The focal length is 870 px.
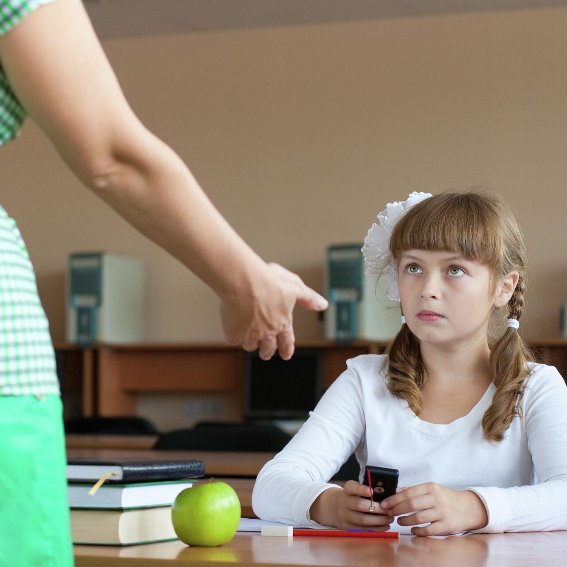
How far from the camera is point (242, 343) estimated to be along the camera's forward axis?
978 mm

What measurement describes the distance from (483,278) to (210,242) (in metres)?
0.99

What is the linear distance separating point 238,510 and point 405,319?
732 millimetres

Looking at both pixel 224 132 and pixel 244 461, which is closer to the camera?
pixel 244 461

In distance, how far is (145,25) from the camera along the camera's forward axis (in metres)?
5.98

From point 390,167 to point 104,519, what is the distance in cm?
474

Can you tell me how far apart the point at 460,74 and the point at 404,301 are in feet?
13.6

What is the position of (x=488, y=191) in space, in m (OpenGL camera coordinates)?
(0.44, 0.20, -1.88)

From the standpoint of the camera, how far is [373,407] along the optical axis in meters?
1.77

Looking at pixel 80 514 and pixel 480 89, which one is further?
pixel 480 89

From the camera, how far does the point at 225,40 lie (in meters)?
6.00

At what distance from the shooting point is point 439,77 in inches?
219

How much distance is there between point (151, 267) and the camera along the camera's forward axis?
19.9 feet

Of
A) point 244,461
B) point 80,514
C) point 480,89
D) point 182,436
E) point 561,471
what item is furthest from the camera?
point 480,89

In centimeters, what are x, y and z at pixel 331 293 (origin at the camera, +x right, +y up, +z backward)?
(29, -6, -521)

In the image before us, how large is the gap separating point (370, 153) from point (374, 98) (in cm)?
37

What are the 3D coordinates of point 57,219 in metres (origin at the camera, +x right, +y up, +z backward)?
(-1.63, 0.47, -6.29)

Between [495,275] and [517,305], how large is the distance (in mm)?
144

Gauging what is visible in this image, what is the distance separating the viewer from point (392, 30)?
5.64 meters

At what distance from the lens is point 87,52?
738 mm

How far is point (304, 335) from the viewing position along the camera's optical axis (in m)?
5.71

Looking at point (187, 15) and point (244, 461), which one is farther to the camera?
point (187, 15)

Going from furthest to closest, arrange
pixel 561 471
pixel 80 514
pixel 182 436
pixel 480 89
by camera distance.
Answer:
1. pixel 480 89
2. pixel 182 436
3. pixel 561 471
4. pixel 80 514
